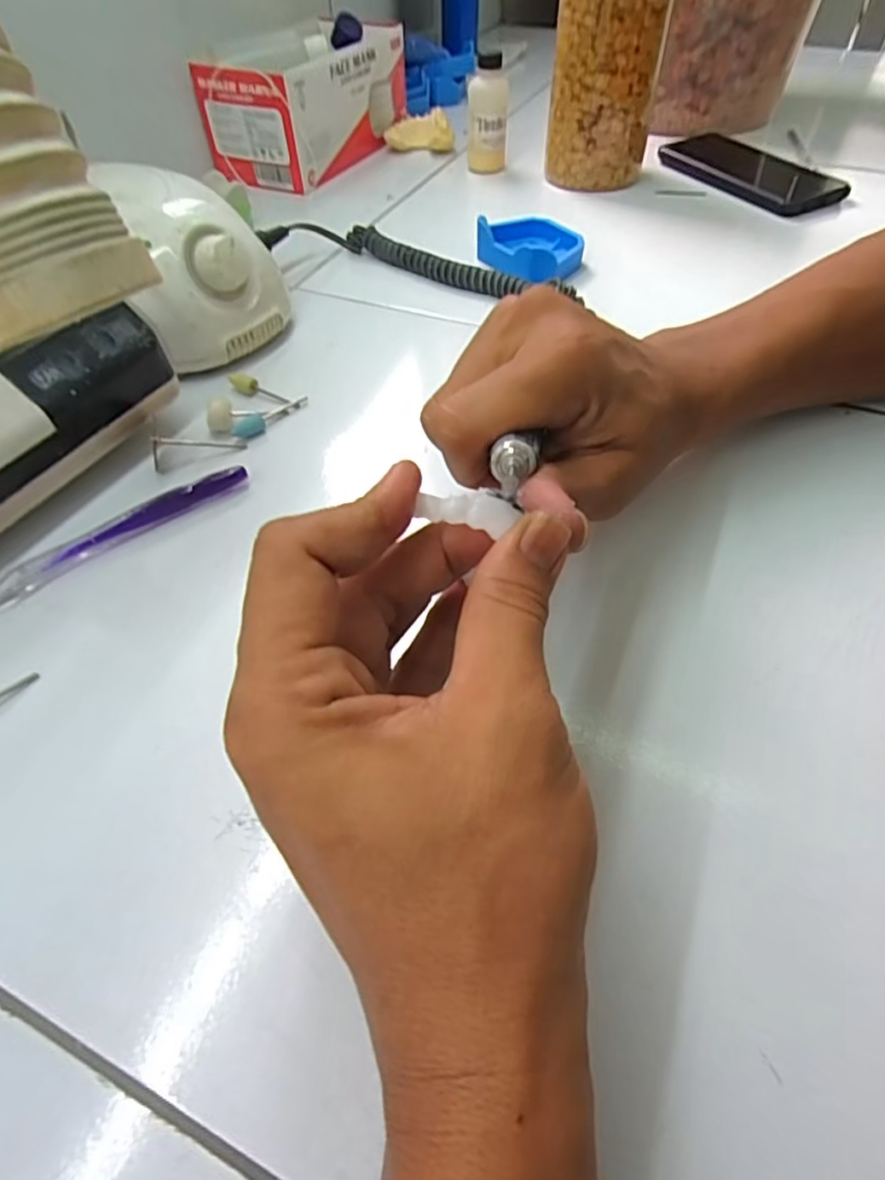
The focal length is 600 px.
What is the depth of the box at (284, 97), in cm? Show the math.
Opposite edges: (196, 106), (406, 106)
True span ≈ 20.4 cm
Apparent span = 406 - 196 = 210 px
Distance = focal length * true span / apparent span = 600 * 20.4 / 210 = 58.3 cm
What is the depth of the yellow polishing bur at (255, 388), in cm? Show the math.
Opposite edges: (228, 376), (287, 402)
True span ≈ 3.8 cm
Apparent span = sqrt((287 - 228)^2 + (402 - 376)^2) = 64 px
Distance = focal length * true span / apparent span = 600 * 3.8 / 64 = 35.6 cm
